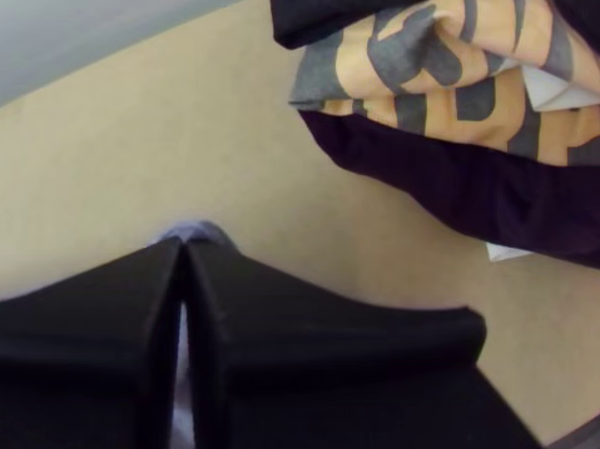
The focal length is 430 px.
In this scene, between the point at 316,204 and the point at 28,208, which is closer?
the point at 316,204

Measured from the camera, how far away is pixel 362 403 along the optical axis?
0.144 ft

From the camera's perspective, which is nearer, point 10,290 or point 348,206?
point 348,206

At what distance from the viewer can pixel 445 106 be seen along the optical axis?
0.179 m

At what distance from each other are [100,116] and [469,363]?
0.354 meters

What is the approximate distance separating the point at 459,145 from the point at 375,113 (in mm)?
46

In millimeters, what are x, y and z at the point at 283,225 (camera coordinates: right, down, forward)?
(-10, 1, 267)

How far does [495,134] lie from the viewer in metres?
0.180

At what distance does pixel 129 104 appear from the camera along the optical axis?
32.5cm

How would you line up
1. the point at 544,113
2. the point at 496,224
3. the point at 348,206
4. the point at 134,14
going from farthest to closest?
the point at 134,14, the point at 348,206, the point at 496,224, the point at 544,113

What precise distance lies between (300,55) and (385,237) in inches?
5.78

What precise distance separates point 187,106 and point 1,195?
0.669 feet

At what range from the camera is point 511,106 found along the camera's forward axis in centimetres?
17.1

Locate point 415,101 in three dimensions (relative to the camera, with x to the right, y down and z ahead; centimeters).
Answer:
(5.2, -5.1, 17.9)

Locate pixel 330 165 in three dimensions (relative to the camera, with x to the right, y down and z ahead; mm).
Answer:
(19, -36, 272)

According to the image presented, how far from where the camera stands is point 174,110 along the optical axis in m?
0.311

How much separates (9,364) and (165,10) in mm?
511

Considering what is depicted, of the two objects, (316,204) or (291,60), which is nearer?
(316,204)

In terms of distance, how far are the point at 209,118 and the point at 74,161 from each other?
127 mm

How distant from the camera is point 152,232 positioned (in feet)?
0.941

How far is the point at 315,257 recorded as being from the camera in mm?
258

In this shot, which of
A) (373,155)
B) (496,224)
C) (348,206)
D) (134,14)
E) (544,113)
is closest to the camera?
(544,113)

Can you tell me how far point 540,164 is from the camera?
0.179m
